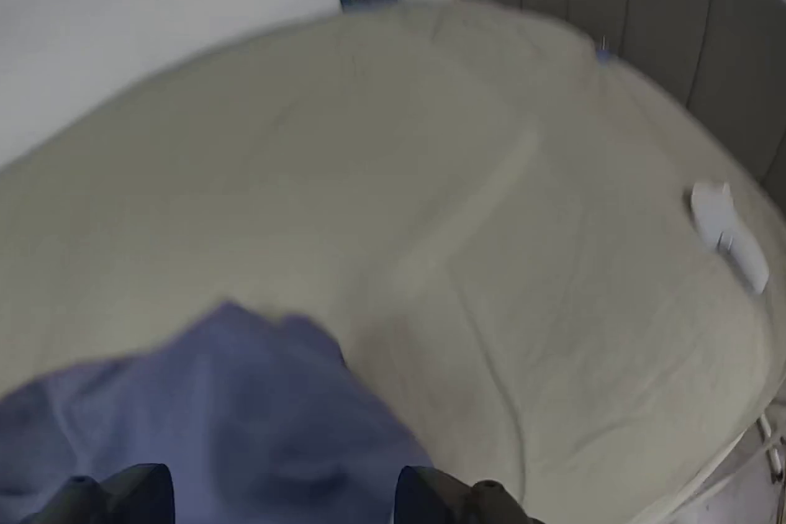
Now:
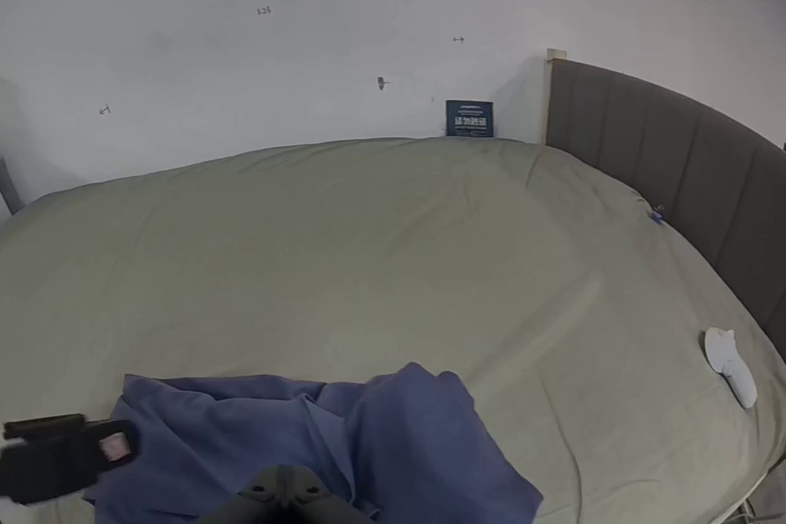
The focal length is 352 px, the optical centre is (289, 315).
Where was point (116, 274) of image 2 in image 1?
out of view
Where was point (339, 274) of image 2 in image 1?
[187, 201]
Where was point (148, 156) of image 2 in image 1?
[30, 127]
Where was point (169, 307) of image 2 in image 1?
[30, 296]
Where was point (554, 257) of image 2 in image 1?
[469, 113]
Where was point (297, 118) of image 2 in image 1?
[167, 35]
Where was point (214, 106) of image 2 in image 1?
[78, 53]
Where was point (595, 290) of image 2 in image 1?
[531, 147]
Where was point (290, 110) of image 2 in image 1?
[157, 29]
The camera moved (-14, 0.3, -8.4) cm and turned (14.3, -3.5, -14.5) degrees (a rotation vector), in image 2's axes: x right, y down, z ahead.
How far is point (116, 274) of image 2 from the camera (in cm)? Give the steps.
Same point in image 1: out of view, so can't triangulate
Depth ≈ 59.6 cm
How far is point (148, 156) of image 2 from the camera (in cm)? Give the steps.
Same point in image 1: (30, 127)
Lens distortion: too large to triangulate
Depth ≈ 117.5 cm
